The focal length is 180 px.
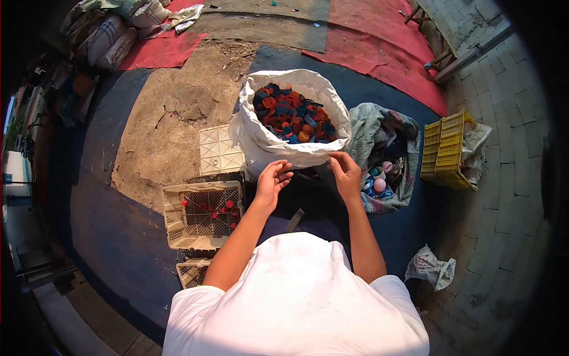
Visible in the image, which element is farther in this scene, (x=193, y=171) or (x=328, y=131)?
(x=193, y=171)

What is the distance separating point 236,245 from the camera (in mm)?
415

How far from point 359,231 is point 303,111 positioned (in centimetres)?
47.7

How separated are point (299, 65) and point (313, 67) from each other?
0.470 feet

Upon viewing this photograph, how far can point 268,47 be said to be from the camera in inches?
60.03

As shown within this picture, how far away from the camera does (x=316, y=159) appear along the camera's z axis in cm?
56.9

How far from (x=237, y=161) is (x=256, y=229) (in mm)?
786

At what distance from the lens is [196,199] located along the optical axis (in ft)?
3.38

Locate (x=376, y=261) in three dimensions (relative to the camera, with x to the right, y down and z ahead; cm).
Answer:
(24.3, 20.5, 37.0)

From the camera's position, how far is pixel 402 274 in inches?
58.02

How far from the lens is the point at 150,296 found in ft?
5.23

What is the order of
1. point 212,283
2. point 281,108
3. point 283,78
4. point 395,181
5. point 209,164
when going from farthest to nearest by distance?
point 209,164 > point 395,181 > point 281,108 > point 283,78 > point 212,283

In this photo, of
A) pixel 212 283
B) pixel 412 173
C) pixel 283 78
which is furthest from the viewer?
pixel 412 173

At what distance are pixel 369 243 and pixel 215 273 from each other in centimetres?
38.6

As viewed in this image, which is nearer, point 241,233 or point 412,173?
point 241,233

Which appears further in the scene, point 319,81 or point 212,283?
point 319,81

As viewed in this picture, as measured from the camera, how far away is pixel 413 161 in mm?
739

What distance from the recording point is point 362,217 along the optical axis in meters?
0.42

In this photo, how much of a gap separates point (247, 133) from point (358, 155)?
0.46 m

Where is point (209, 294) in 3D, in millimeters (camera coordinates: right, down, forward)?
(-139, 233, 293)

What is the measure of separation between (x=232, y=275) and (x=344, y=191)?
1.141 ft

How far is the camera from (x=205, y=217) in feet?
3.36

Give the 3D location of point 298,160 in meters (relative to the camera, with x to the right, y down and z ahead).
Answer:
(0.061, -0.058, 0.568)
